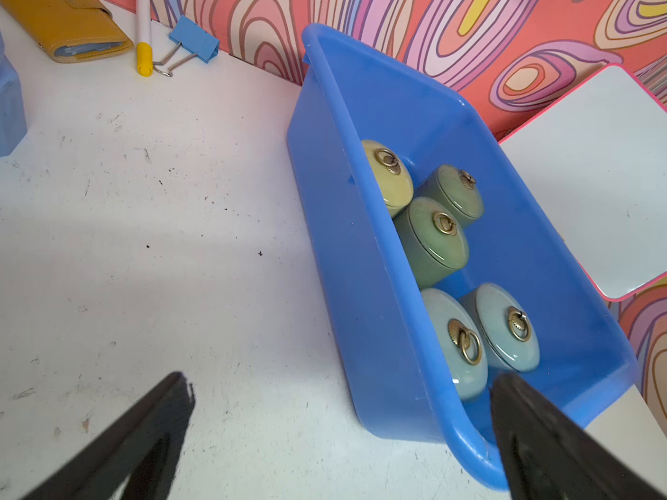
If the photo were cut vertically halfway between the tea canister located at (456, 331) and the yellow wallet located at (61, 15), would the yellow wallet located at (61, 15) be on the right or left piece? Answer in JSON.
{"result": "left"}
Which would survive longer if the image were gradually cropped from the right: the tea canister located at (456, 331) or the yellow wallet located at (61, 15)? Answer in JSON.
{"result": "the yellow wallet"}
